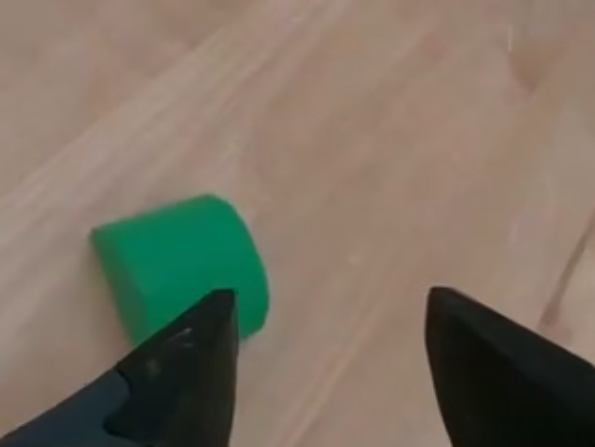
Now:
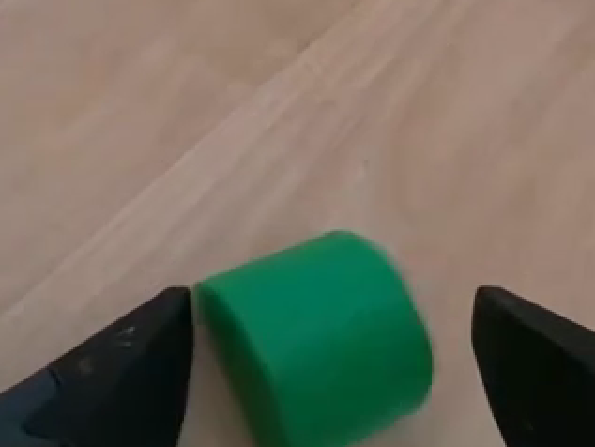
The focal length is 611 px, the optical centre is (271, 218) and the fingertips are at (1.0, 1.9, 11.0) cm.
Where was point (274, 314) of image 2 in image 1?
[149, 254]
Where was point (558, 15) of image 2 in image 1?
[408, 30]
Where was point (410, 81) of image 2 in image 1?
[280, 78]
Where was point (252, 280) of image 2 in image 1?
[136, 231]
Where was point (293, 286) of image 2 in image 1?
[165, 234]
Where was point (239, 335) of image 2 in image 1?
[122, 269]
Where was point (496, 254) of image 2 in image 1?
[340, 214]
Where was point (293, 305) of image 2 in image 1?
[164, 247]
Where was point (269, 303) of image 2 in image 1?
[150, 249]
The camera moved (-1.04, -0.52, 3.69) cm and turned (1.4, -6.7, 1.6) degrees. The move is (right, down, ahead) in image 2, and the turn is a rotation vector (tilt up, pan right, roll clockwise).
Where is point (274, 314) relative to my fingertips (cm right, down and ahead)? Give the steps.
Match in image 1: (149, 254)
Lens distortion: small
With the camera's turn undone = (149, 254) rotated by (-1.4, 6.7, -1.6) degrees = (223, 271)
Parallax in x = 223 - 274 = -51 px
Pixels from centre = 223 - 271 = -48 px
Depth = (focal length * move right - pixels from centre * move ahead) / parallax = (611 * (-1.04) - (-48) * 3.69) / (-51) = (-635.44 - (-177.12)) / (-51) = -458.32 / (-51) = 9.0 cm
Right of the camera = (x - centre x) * depth / focal length = (274 - 271) * 9.0 / 611 = 0.0 cm
Down from the camera = (y - centre y) * depth / focal length = (314 - 218) * 9.0 / 611 = 1.4 cm
From the fingertips = (right, down, depth) - fingertips = (0.0, 1.4, 9.0) - (1.0, 1.9, 11.0) = (-1.0, -0.5, -2.0) cm
Would the fingertips close on that exact spot? maybe
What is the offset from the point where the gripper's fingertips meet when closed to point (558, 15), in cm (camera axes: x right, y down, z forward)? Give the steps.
Match in image 1: (408, 30)
Lens distortion: small
With the camera's turn undone = (408, 30) rotated by (-1.4, 6.7, -1.6) degrees = (479, 35)
Parallax in x = 479 - 558 = -79 px
Pixels from centre = 479 - 271 = 208 px
Depth = (focal length * move right - pixels from centre * move ahead) / parallax = (611 * (-1.04) - 208 * 3.69) / (-79) = (-635.44 - 767.52) / (-79) = -1402.96 / (-79) = 17.8 cm
Right of the camera = (x - centre x) * depth / focal length = (558 - 271) * 17.8 / 611 = 8.4 cm
Down from the camera = (y - centre y) * depth / focal length = (15 - 218) * 17.8 / 611 = -5.9 cm
From the fingertips = (right, down, depth) - fingertips = (8.4, -5.9, 17.8) - (1.0, 1.9, 11.0) = (7.4, -7.8, 6.8) cm
Would the fingertips close on that exact spot? no
